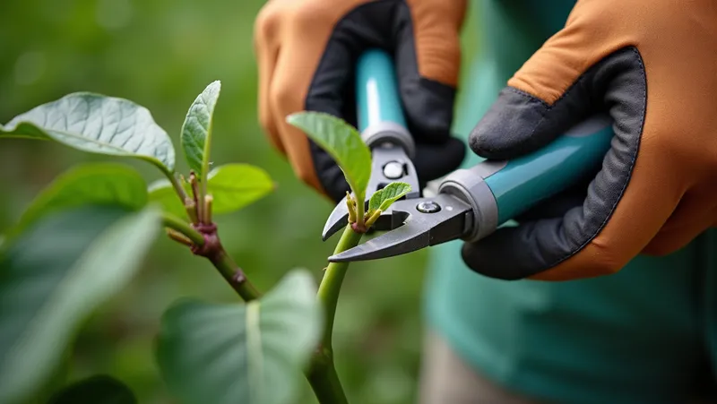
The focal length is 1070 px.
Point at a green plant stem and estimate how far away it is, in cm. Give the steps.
Location: (335, 282)
Opposite edges: (322, 345), (349, 226)
Size in the image = √((349 − 322)² + (345 − 226)²) = 122 px
Actual size ≈ 4.8 cm
Distance = focal length × actual size / size in the image = 1070 × 4.8 / 122 = 42.1 cm
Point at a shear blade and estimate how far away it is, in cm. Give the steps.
Location: (415, 230)
Opposite edges: (329, 261), (469, 209)
Size in the image = √((469 − 329)² + (261 − 209)²) = 149 px
Actual size ≈ 6.7 cm
Distance = focal length × actual size / size in the image = 1070 × 6.7 / 149 = 48.1 cm
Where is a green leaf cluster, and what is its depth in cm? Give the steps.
Location: (349, 161)
Opposite edges: (310, 111), (385, 209)
Size in the image = √((385 − 310)² + (209 − 111)²) = 123 px
Actual size ≈ 4.6 cm
Distance = focal length × actual size / size in the image = 1070 × 4.6 / 123 = 40.0 cm
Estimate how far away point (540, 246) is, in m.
0.517
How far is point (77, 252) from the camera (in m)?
0.348
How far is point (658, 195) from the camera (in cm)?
49.0
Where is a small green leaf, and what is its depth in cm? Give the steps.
Location: (89, 190)
Opposite edges: (13, 227), (142, 179)
Size in the image = √((142 − 13)² + (227 − 179)²) = 138 px
Actual size ≈ 4.8 cm
Distance = focal length × actual size / size in the image = 1070 × 4.8 / 138 = 37.2 cm
